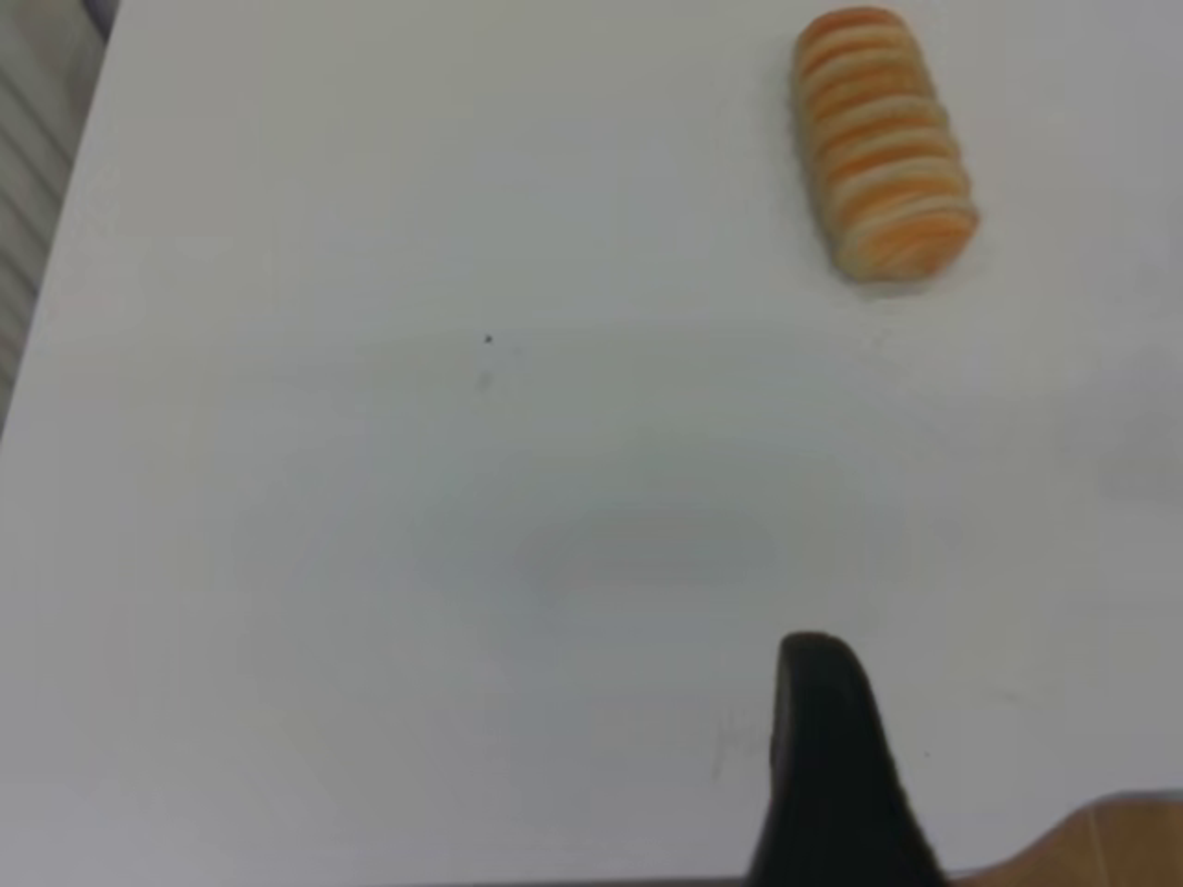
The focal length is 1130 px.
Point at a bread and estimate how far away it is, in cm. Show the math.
Location: (880, 156)
Edges: (806, 167), (947, 123)
Apparent span = sqrt((947 - 806)^2 + (167 - 123)^2) = 148 px
Actual span: about 6.3 cm
Depth = focal length * actual span / apparent span = 1130 * 6.3 / 148 = 48.1 cm
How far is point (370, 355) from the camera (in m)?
0.500
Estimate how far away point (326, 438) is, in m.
0.482
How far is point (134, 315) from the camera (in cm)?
51.6
